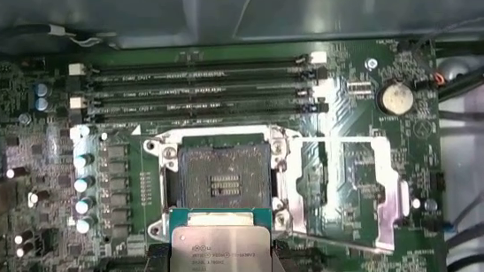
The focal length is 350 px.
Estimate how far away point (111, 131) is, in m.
0.229
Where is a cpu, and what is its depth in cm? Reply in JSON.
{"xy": [220, 270], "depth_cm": 14.9}
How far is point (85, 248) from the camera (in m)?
0.229
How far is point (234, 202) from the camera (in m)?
0.226
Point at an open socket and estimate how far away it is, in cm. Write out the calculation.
Position in the image: (218, 181)
Edge pixels: (167, 172), (272, 172)
Size in the image = 272 - 167 = 105 px
Real size ≈ 6.7 cm
Depth = focal length · real size / size in the image = 350 · 6.7 / 105 = 22.3 cm
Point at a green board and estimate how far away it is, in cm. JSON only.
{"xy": [413, 143], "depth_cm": 22.9}
